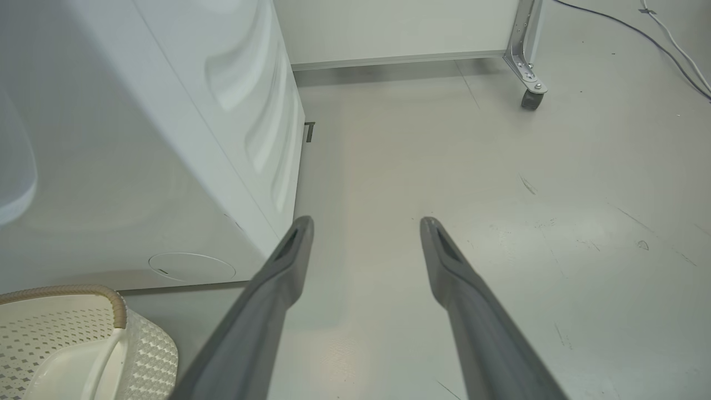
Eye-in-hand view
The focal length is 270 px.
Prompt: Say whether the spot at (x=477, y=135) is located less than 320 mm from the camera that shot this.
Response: No.

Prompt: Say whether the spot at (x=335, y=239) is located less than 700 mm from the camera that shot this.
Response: Yes.

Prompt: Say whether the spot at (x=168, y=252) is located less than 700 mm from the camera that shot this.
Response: Yes.

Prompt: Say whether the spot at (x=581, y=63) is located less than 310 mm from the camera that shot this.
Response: No.

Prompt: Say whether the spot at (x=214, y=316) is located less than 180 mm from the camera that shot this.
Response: No.

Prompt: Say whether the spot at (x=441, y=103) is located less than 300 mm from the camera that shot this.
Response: No.

